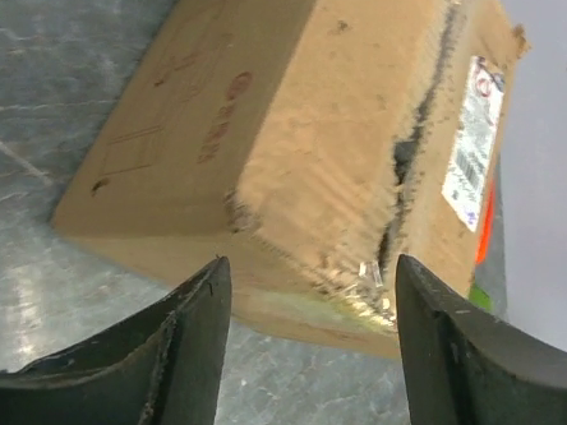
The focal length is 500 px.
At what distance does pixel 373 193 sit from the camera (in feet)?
0.78

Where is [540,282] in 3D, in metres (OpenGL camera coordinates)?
(0.429, -0.117, -0.805)

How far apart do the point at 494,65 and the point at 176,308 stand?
1.035ft

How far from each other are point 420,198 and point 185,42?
0.572 feet

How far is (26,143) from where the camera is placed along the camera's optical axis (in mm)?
309

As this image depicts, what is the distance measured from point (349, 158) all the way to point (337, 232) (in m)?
0.03

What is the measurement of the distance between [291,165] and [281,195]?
1.4cm

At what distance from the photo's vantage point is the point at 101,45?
342mm

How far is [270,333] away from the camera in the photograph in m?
0.41

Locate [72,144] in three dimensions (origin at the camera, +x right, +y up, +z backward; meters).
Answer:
(-0.134, 0.043, -0.327)

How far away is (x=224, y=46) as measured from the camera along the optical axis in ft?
0.88

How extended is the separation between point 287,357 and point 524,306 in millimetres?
553

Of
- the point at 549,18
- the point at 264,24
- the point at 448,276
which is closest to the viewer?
the point at 264,24

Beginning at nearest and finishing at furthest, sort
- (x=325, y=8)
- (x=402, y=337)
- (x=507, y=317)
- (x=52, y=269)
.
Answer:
(x=402, y=337) < (x=325, y=8) < (x=52, y=269) < (x=507, y=317)

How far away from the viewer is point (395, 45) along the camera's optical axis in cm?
25.5

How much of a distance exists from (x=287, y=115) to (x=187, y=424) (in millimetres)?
131

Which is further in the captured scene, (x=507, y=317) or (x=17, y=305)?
(x=507, y=317)

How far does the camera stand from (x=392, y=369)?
0.57m

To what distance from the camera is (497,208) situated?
0.81 metres

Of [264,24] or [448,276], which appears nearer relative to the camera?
[264,24]

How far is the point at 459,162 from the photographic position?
298 millimetres

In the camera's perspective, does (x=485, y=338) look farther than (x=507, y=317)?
No

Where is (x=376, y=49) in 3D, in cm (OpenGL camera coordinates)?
(4.6, 8.1, -24.3)
